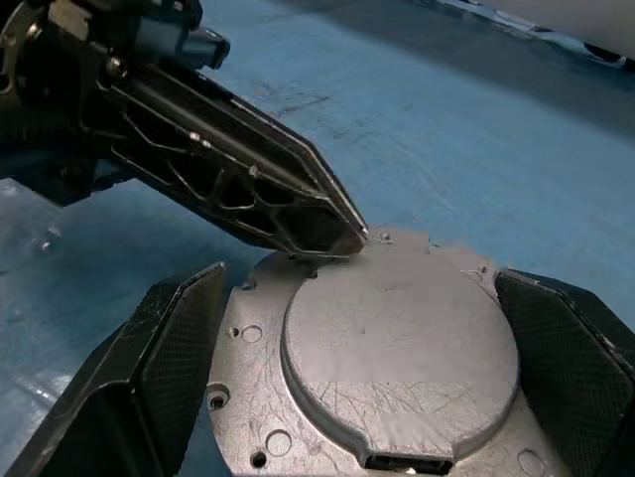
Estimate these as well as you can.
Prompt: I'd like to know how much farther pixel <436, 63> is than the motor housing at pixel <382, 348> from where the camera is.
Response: Depth difference is 0.317 m.

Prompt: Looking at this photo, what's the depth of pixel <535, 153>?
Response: 0.281 m or so.

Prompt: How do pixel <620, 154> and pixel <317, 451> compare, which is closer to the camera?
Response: Pixel <317, 451> is closest.

